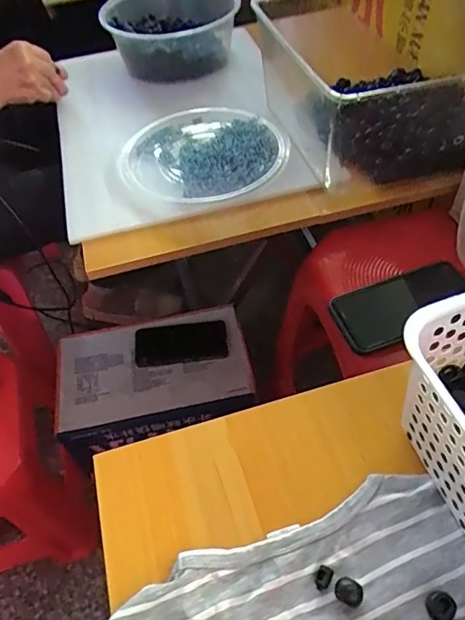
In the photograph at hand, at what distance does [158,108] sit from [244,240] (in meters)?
0.43

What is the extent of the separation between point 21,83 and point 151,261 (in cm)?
32.0

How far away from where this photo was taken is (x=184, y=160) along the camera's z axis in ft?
2.21

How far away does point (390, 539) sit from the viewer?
342 millimetres

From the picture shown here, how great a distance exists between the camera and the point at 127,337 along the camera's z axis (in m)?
0.91

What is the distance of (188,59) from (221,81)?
0.19m

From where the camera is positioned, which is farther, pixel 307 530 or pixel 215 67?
pixel 215 67

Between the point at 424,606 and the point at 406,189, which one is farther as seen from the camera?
the point at 406,189

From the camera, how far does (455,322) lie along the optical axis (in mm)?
334

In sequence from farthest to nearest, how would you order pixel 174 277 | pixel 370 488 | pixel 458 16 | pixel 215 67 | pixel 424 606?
pixel 174 277
pixel 215 67
pixel 458 16
pixel 370 488
pixel 424 606

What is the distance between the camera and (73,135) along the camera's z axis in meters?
0.82

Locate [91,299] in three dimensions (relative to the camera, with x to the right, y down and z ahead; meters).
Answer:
(-0.323, -0.025, 1.132)

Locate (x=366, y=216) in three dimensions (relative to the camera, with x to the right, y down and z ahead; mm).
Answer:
(181, -127, 671)

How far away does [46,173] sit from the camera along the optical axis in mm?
783

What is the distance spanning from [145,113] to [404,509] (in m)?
0.81

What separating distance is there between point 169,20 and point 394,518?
3.238ft

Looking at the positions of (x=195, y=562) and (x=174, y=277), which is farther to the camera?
(x=174, y=277)

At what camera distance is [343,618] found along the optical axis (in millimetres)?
314

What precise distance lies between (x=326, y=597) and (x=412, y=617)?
0.175 feet

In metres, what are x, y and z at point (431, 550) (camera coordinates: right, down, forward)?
(0.134, 0.162, 0.333)

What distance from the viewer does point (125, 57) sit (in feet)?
2.76

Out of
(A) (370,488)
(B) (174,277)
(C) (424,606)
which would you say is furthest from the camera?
(B) (174,277)

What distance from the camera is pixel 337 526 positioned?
350 mm
